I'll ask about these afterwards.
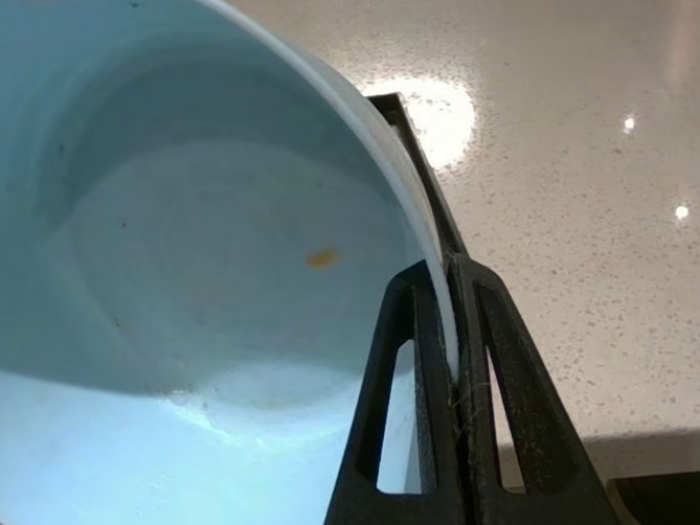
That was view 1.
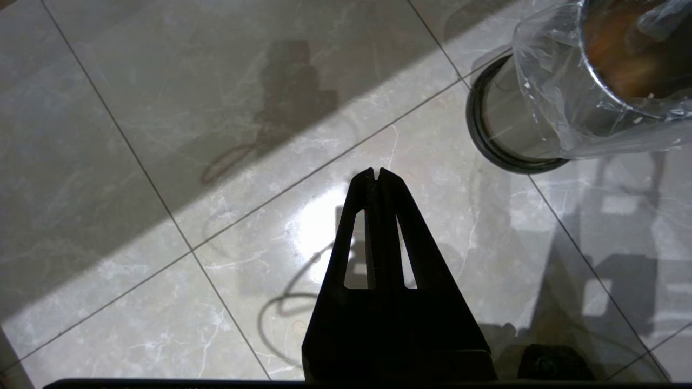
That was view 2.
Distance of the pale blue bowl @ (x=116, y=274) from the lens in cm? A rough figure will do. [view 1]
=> Somewhere near 19 cm.
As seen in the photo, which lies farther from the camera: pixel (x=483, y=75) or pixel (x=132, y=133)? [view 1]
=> Probably pixel (x=483, y=75).
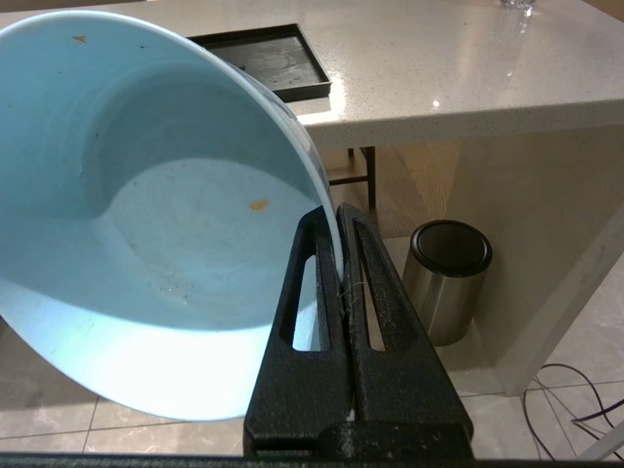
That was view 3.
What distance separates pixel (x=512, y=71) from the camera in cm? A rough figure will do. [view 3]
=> That's 61 cm.
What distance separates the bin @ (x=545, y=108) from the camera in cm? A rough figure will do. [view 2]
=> Maybe 43 cm.
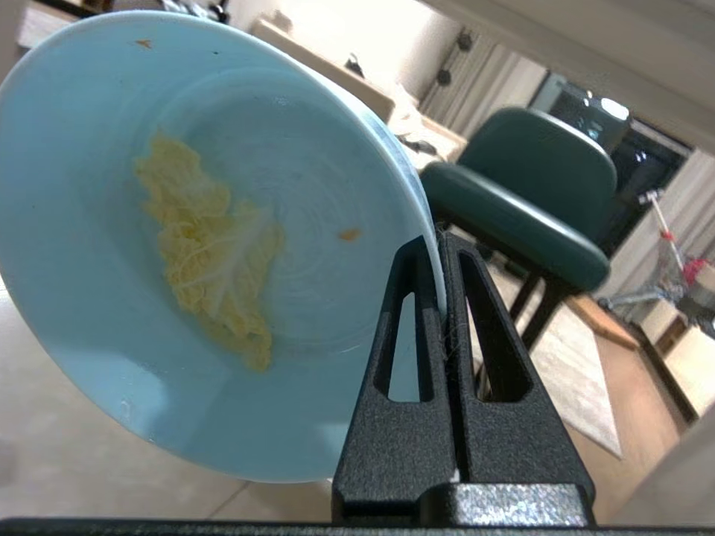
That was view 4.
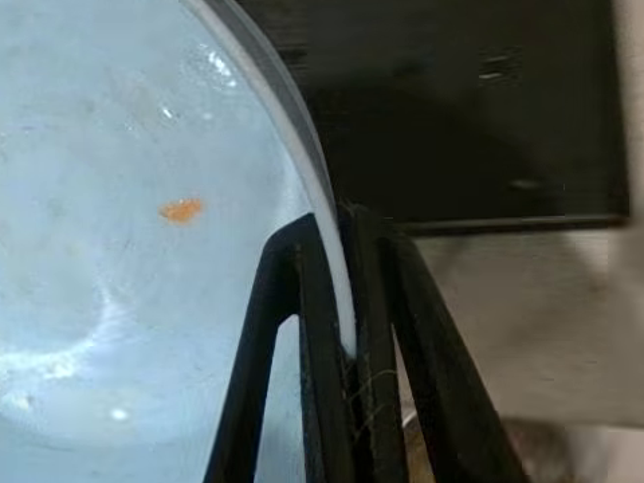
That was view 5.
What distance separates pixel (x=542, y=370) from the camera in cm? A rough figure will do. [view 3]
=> Pixel (x=542, y=370) sits about 117 cm away.
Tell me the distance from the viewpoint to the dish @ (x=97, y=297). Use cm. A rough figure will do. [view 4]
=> I'd say 16 cm.
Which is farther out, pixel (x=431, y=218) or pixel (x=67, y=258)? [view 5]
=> Looks like pixel (x=431, y=218).
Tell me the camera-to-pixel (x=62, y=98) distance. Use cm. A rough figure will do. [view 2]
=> Estimated at 68 cm.
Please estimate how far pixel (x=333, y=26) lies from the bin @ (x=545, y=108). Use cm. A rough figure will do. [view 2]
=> Approximately 44 cm.
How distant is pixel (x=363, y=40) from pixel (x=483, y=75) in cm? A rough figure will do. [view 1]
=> roughly 13 cm
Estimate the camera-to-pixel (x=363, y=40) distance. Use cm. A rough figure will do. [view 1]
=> It's 63 cm away.
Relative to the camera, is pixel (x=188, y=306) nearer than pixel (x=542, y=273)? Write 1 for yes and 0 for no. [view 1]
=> 1
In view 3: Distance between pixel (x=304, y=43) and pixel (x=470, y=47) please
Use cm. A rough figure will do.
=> The distance is about 26 cm.
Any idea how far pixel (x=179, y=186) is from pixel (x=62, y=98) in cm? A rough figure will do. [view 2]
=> approx 30 cm
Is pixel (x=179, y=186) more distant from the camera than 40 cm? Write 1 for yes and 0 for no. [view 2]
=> 1
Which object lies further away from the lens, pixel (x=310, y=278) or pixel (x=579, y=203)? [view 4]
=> Pixel (x=579, y=203) is further.
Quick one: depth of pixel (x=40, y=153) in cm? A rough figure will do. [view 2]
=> 68 cm or so.
